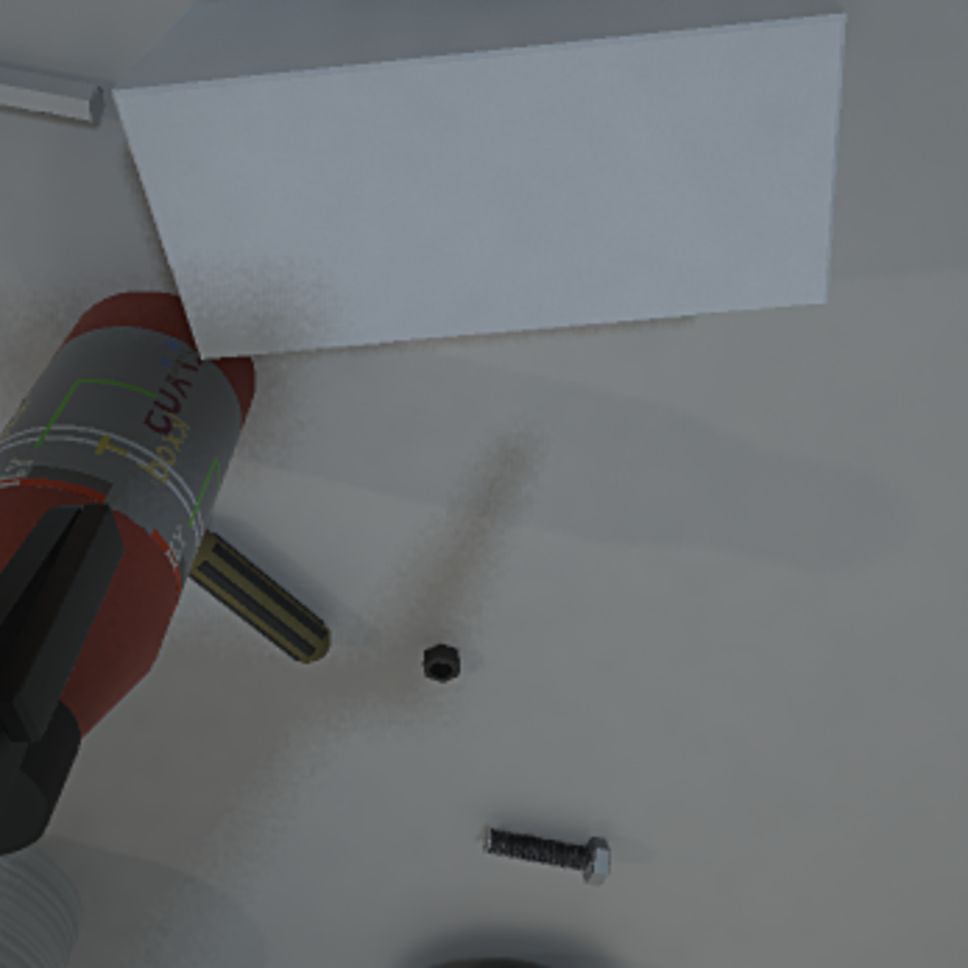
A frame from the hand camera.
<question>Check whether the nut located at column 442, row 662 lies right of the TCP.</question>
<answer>no</answer>
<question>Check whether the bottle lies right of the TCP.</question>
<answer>no</answer>
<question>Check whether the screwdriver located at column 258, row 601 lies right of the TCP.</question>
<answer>no</answer>
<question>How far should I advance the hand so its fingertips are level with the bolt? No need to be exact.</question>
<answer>115 mm</answer>
